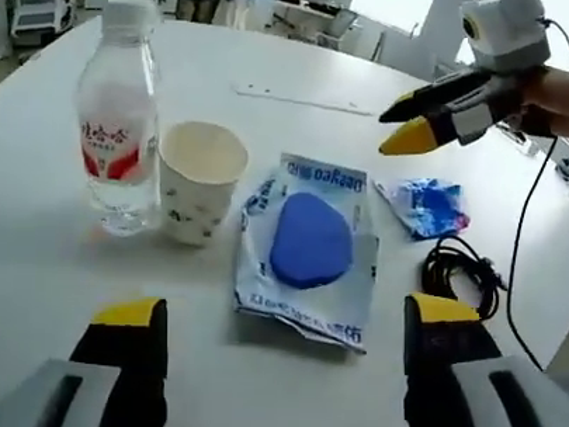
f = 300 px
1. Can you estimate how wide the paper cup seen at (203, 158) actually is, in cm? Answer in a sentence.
The real-world width of the paper cup seen at (203, 158) is close to 5.0cm.
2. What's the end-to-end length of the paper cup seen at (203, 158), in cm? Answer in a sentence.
Along its longest axis, the paper cup seen at (203, 158) measures 9.3cm.
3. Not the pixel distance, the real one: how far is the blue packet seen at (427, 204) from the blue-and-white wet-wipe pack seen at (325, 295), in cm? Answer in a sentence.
Going straight from the blue packet seen at (427, 204) to the blue-and-white wet-wipe pack seen at (325, 295) covers 22.3cm.
